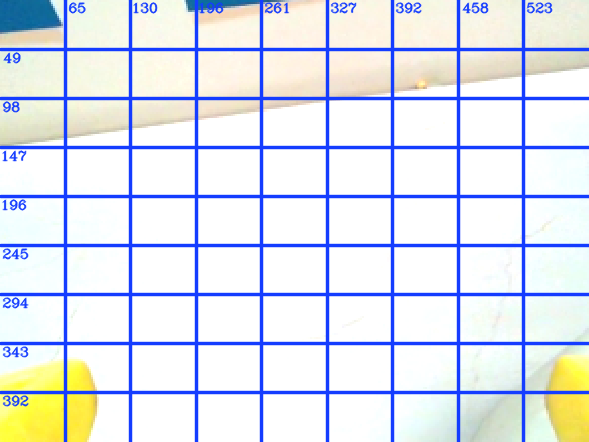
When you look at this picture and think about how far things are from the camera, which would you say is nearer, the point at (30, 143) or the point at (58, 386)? The point at (58, 386)
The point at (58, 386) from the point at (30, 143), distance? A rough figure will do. 58 cm
